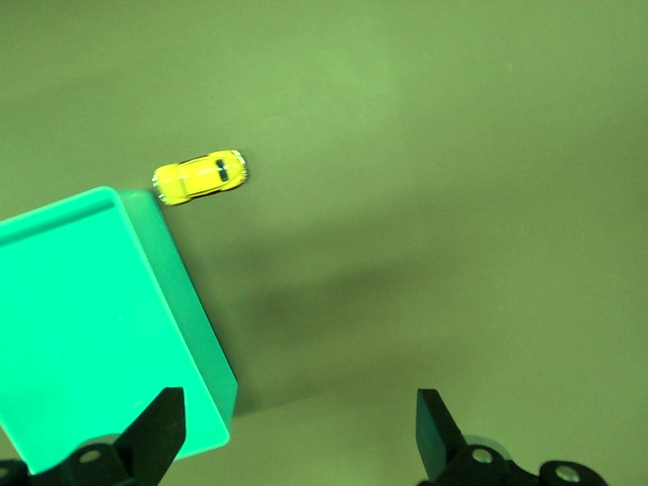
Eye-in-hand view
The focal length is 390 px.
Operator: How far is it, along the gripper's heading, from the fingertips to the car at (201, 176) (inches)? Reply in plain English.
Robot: I'd say 12.4 inches.
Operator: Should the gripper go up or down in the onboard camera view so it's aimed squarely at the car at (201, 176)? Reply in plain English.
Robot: Looks like up.
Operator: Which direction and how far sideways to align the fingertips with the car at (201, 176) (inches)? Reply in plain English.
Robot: From here, 5.5 inches to the left.
